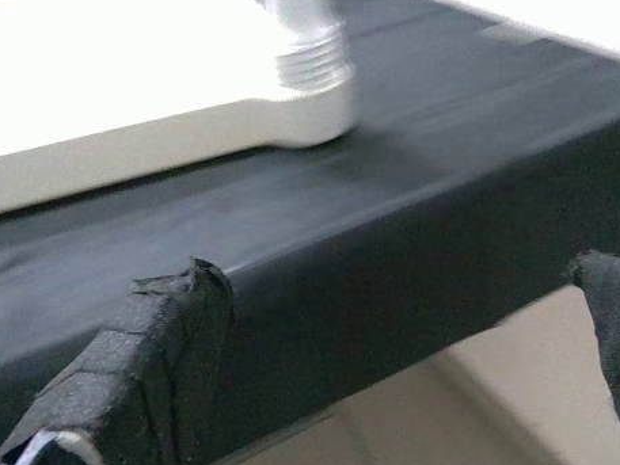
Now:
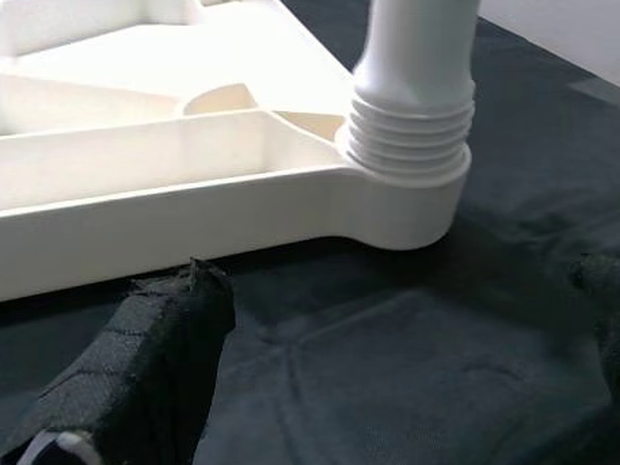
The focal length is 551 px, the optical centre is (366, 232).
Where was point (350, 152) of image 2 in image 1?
[256, 87]
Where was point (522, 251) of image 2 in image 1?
[377, 135]
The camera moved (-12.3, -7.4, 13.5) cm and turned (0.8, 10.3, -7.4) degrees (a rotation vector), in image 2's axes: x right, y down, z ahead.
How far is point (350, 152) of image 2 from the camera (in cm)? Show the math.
In image 1: (256, 87)
Lens distortion: small
Corrected for the turn = (256, 87) rotated by (-0.8, -10.3, 7.4) degrees = (170, 68)
Parallax in x = 170 - 350 = -180 px
Pixels from centre = 170 - 366 = -196 px
Depth = (focal length * move right - pixels from centre * move ahead) / parallax = (551 * (-12.3) - (-196) * 13.5) / (-180) = (-6777.3 - (-2646)) / (-180) = -4131.3 / (-180) = 23.0 cm
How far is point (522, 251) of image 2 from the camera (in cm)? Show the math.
In image 1: (377, 135)
Lens distortion: small
Corrected for the turn = (377, 135) rotated by (-0.8, -10.3, 7.4) degrees = (290, 138)
Parallax in x = 290 - 522 = -232 px
Pixels from centre = 290 - 366 = -76 px
Depth = (focal length * move right - pixels from centre * move ahead) / parallax = (551 * (-12.3) - (-76) * 13.5) / (-232) = (-6777.3 - (-1026)) / (-232) = -5751.3 / (-232) = 24.8 cm
